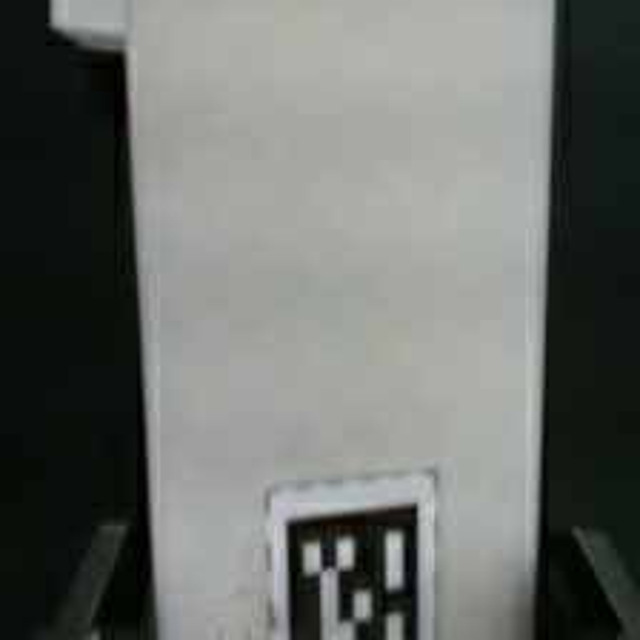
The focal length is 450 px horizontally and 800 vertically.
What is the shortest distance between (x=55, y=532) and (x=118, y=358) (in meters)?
0.063

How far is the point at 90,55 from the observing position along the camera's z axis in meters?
0.215

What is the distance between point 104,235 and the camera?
22.3cm

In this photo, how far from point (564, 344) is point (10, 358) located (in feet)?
0.924

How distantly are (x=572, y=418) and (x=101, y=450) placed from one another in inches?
9.66

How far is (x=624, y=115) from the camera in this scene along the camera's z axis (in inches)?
8.87

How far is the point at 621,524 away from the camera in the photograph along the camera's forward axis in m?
0.244

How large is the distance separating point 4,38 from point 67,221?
5.5cm

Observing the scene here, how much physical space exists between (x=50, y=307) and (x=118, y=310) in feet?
0.109

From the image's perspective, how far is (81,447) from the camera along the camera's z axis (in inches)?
9.15

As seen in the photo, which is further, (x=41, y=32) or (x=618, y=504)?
(x=618, y=504)

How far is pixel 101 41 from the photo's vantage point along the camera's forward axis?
20.1 cm

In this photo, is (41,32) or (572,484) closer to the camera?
(41,32)

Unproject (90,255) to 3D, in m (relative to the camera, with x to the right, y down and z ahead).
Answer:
(-0.116, -0.016, 0.224)

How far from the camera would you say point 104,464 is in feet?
0.767

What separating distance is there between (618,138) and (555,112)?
33 millimetres

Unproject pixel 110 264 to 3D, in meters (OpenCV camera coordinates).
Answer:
(-0.106, -0.014, 0.225)

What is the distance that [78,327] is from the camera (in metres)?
0.226

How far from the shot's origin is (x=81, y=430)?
0.759 ft

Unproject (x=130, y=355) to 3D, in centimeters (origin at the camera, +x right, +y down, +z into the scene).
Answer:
(-9.8, 1.2, 22.9)
